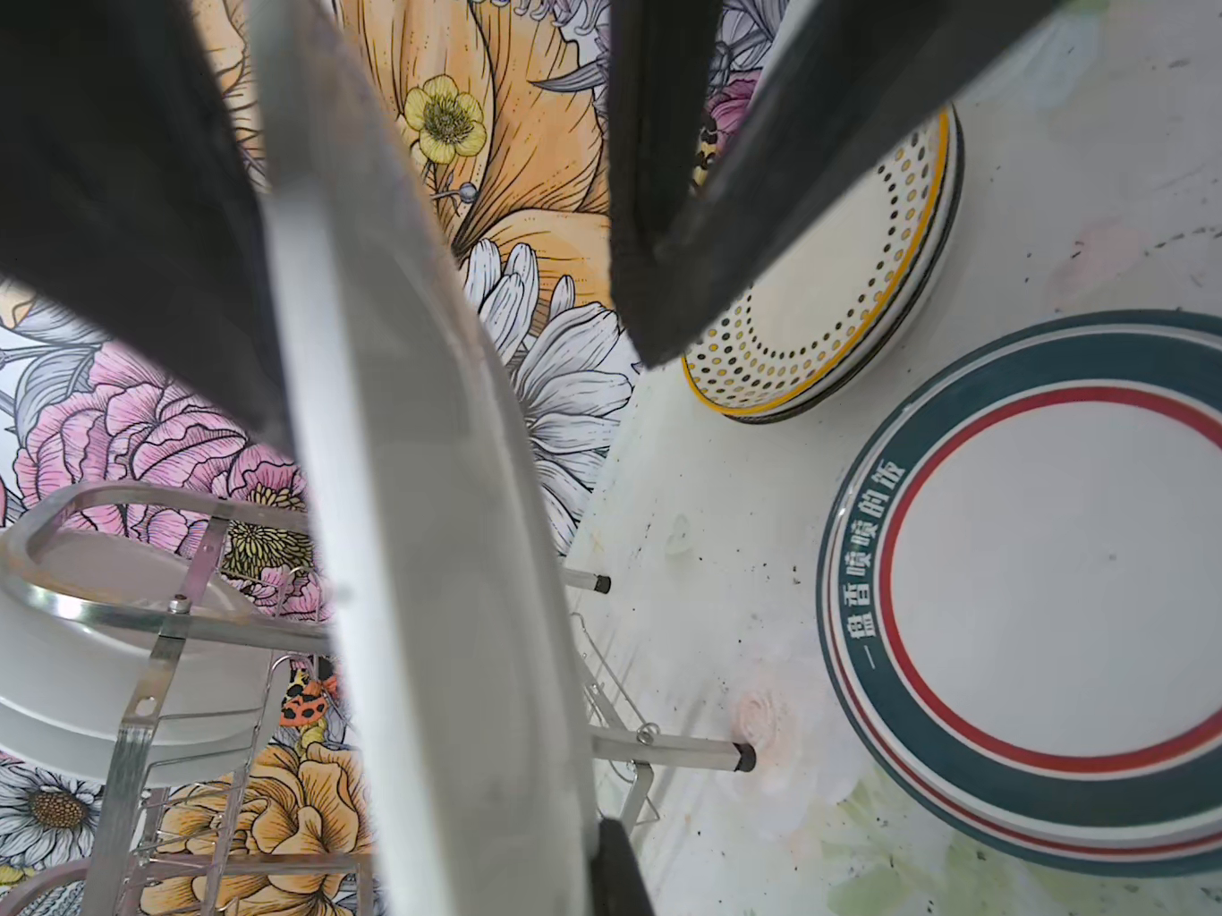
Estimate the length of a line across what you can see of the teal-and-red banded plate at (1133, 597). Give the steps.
Physical span: about 18.6 cm
Edge pixels: (1135, 311), (1135, 874)
Span in the image = 874 - 311 = 563 px
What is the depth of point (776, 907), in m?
0.34
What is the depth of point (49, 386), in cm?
47.9
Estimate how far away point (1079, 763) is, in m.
0.22
